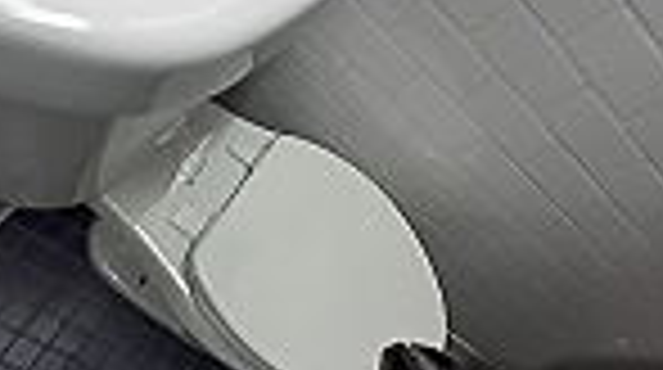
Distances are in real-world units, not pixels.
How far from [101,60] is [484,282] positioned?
90.2 cm

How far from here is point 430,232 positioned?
2.784 ft

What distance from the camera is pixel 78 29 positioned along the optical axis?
146 mm

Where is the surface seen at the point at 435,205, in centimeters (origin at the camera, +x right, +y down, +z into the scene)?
(20.3, 4.0, 78.7)

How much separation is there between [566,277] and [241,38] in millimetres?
826

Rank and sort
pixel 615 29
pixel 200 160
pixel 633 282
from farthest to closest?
pixel 633 282
pixel 200 160
pixel 615 29

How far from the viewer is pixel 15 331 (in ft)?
2.407

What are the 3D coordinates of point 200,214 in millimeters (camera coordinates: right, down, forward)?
(-178, 40, 550)

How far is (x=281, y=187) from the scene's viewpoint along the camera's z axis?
1.993 ft

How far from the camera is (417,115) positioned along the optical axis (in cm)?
65.6

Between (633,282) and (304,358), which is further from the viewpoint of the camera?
(633,282)

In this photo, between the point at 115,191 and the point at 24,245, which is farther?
the point at 24,245

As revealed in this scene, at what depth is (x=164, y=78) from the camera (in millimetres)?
169

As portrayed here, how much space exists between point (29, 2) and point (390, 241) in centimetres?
59.9

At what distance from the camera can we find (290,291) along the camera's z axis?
551mm

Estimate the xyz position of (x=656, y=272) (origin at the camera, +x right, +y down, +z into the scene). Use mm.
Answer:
(570, 154, 690)

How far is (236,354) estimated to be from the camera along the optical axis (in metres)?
0.510

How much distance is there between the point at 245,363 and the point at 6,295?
21.41 inches

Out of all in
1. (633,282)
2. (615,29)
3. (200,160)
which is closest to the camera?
(615,29)

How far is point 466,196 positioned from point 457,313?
43.9 cm

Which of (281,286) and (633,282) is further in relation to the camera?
(633,282)

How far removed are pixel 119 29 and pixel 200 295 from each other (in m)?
0.406

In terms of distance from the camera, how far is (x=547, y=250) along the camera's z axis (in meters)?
0.754
